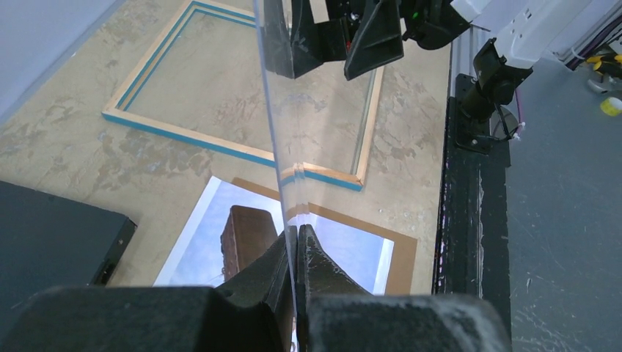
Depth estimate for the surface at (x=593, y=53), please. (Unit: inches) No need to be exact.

Maybe 29 inches.

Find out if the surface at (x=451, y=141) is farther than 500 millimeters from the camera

yes

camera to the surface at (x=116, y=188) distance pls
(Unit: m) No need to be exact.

It's roughly 0.46 meters from the lens.

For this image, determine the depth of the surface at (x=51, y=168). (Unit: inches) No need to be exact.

Roughly 18 inches from the viewpoint.

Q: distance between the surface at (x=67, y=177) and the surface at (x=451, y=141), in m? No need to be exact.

Around 0.64 meters, point to point.

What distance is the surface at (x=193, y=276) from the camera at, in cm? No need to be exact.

Depth: 42 centimeters.

